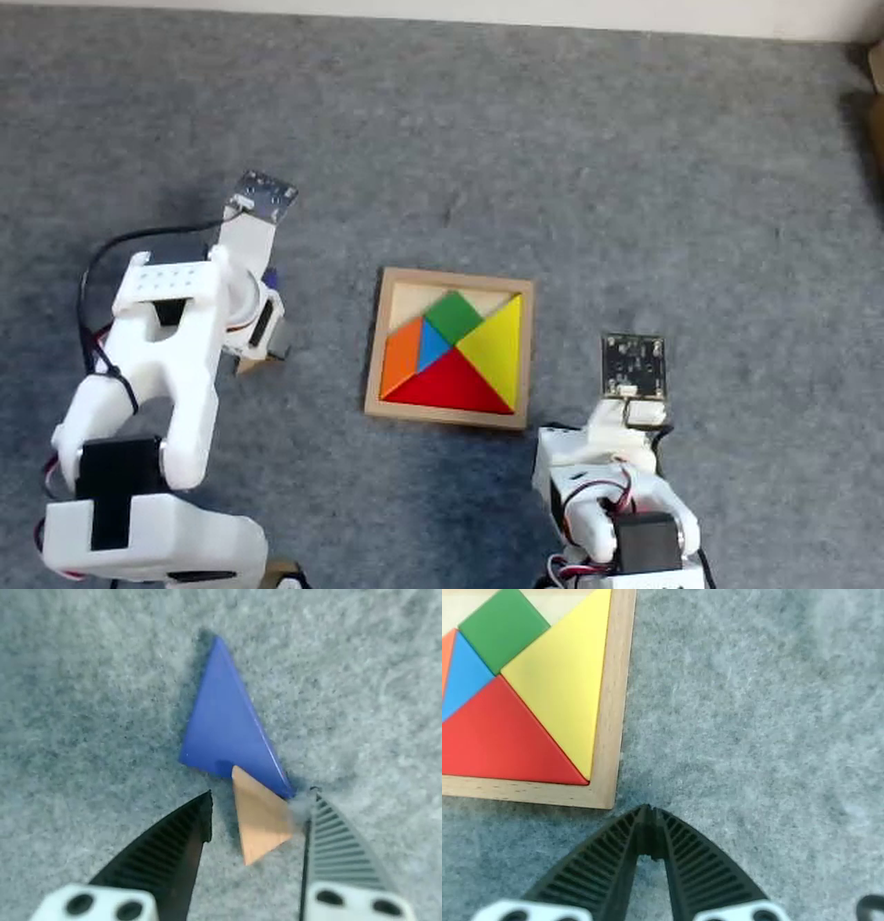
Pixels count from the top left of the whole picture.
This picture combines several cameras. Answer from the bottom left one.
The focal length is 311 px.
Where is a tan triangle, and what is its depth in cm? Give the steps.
Pixel: (259, 821)
Opposite edges: (237, 816), (288, 808)
Span in the image = sqrt((288 - 237)**2 + (816 - 808)**2) = 52 px
Actual span ~ 2.0 cm
Depth = focal length * actual span / span in the image = 311 * 2.0 / 52 = 12.0 cm
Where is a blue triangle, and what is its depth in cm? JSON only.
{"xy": [225, 728], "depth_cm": 11.7}
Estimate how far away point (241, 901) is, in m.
0.14
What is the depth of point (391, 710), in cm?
11.3
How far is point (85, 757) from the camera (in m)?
0.13
